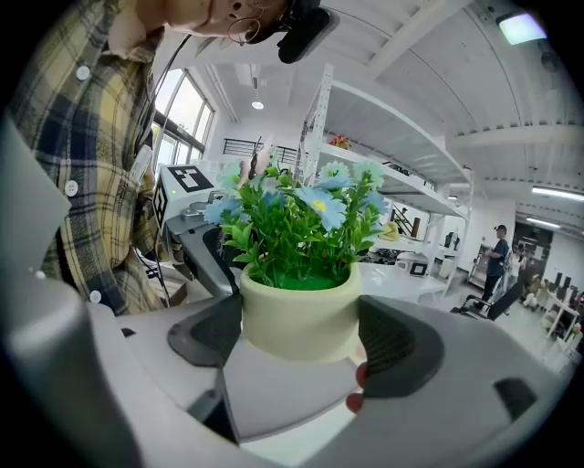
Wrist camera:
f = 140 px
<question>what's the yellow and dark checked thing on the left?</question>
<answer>a plaid shirt</answer>
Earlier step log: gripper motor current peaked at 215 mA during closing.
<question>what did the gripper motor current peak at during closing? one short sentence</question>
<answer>The gripper motor current peaked at 215 mA.</answer>
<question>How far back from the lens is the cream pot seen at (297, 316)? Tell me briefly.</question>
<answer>The cream pot seen at (297, 316) sits 7.6 cm from the camera.</answer>
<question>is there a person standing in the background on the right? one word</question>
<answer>Yes</answer>
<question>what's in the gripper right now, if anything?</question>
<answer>a potted artificial-looking plant</answer>
